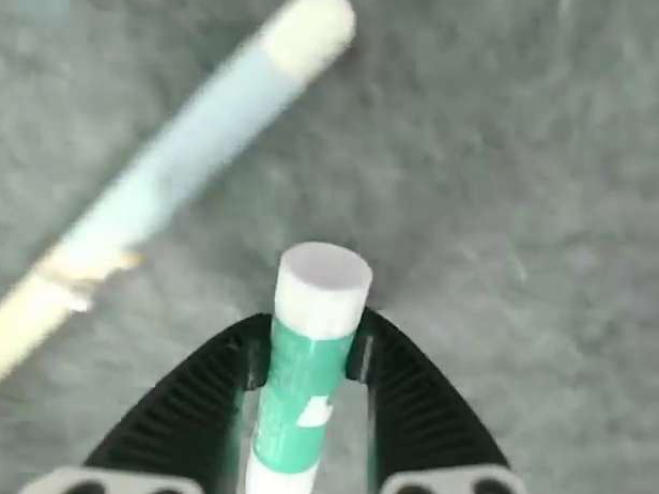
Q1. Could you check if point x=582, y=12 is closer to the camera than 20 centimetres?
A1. Yes

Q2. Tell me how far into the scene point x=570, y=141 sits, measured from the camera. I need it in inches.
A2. 4.1 inches

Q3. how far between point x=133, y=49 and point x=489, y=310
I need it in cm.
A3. 10.3 centimetres

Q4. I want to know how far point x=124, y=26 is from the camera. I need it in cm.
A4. 8.8 centimetres

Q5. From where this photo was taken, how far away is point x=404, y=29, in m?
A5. 0.090 metres

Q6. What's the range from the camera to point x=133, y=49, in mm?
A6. 90 millimetres

